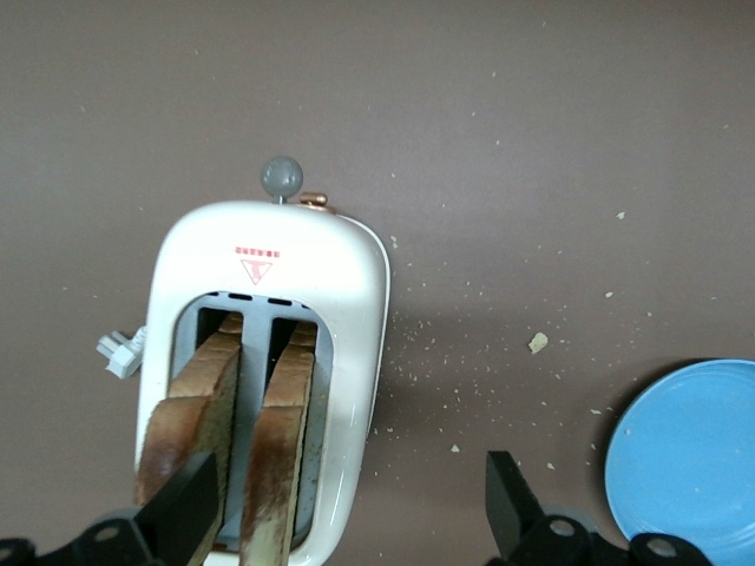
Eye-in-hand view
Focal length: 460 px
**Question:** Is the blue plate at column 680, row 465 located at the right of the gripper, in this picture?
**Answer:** Yes

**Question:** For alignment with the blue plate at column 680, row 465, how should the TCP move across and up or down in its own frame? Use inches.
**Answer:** Go 11.0 inches right and 4.7 inches down.

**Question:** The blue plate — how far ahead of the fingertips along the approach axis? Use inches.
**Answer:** The blue plate is 9.2 inches ahead.

